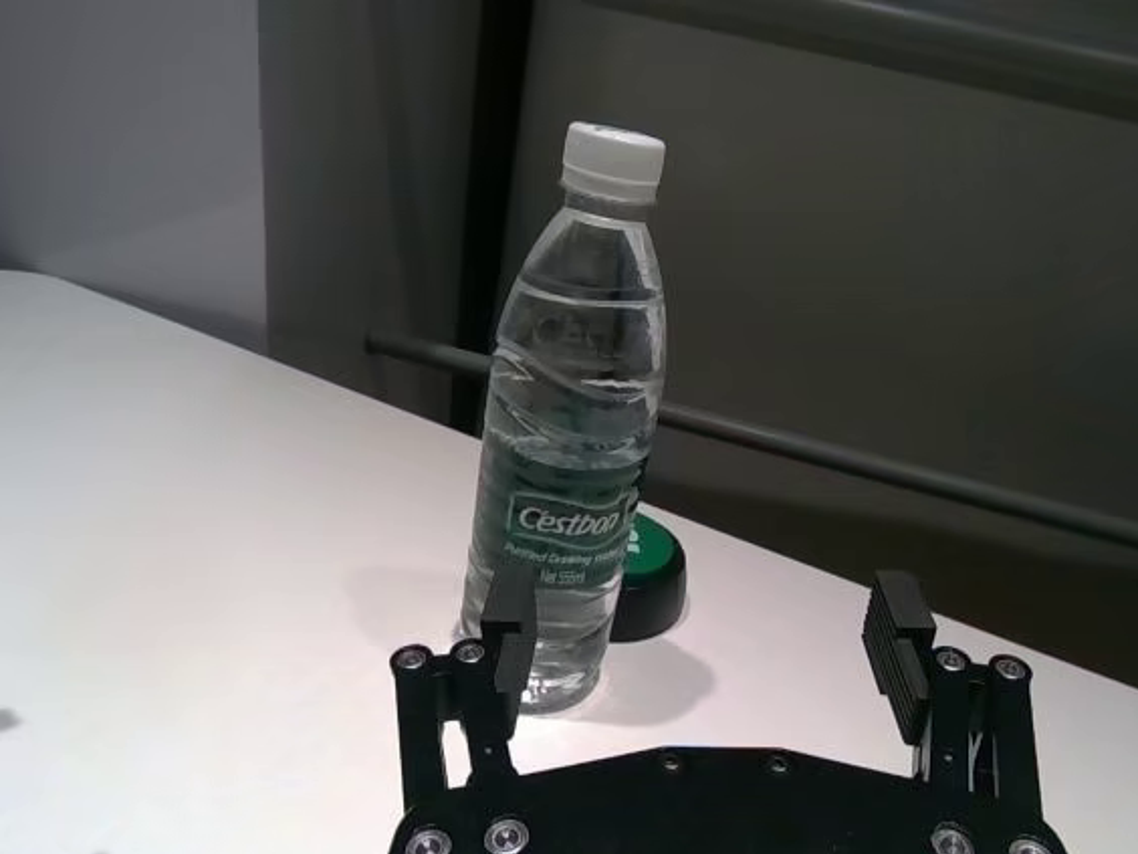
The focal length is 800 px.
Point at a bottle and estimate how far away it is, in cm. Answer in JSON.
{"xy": [576, 378], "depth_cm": 26.7}
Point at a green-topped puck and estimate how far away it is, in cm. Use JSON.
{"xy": [652, 596], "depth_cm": 39.3}
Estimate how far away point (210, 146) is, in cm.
57.2
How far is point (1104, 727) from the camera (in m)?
0.405
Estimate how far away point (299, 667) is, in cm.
33.3
